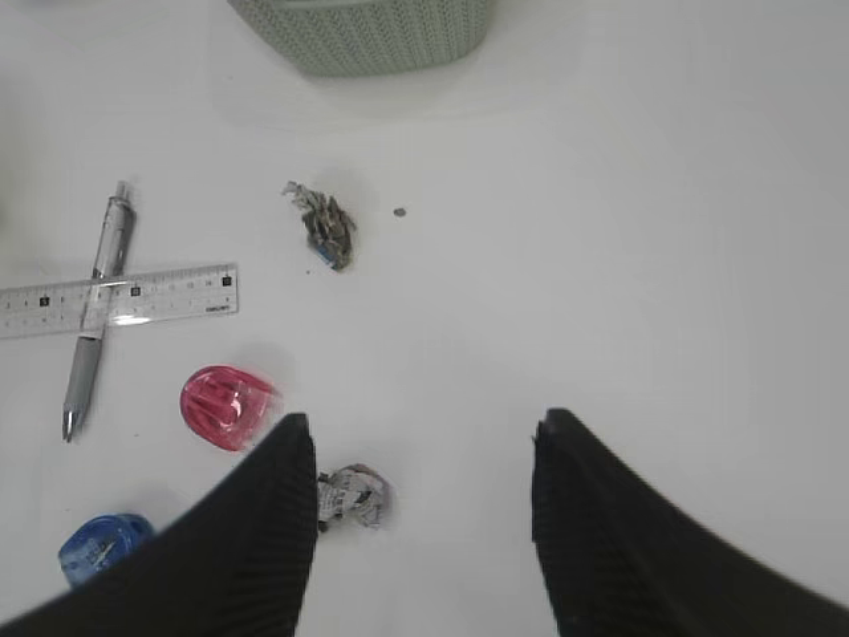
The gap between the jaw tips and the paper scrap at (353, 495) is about 18.4 cm.
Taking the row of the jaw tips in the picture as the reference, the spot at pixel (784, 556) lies below it.
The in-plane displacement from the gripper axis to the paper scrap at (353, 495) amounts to 2.8 cm to the left and 12.8 cm down.
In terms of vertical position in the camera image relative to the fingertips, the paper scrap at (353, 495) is further down.
